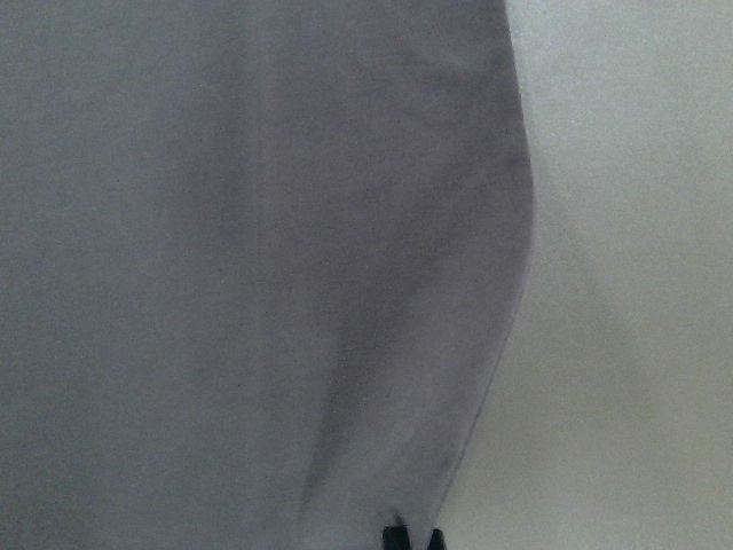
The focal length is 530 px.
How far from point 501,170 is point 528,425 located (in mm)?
108

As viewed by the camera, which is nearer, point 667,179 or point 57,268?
point 667,179

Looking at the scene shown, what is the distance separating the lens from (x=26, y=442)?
252mm

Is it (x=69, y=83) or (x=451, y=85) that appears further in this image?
(x=69, y=83)

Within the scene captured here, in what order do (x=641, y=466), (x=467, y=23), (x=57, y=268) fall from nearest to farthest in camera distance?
1. (x=641, y=466)
2. (x=467, y=23)
3. (x=57, y=268)

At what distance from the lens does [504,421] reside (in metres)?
0.222

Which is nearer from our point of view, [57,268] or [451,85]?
[451,85]

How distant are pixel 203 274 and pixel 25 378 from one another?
0.103m

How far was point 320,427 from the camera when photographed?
0.230 m

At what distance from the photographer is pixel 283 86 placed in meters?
0.244

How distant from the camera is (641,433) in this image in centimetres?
21.3

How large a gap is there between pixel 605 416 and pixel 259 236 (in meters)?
0.166

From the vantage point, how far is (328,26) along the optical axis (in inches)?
9.60

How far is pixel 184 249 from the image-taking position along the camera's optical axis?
0.245 meters

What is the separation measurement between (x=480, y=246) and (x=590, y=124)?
0.069 m

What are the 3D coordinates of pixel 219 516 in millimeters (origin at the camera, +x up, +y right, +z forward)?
(-108, -66, 236)

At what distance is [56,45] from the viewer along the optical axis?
26.4 centimetres

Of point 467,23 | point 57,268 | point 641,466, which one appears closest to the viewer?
point 641,466

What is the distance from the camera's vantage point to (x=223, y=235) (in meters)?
0.243

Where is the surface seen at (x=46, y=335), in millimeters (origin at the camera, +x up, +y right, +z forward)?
(-30, -155, 254)

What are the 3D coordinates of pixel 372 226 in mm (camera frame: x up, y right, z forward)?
(21, 2, 234)

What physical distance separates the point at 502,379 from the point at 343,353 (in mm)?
69

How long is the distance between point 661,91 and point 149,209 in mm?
231
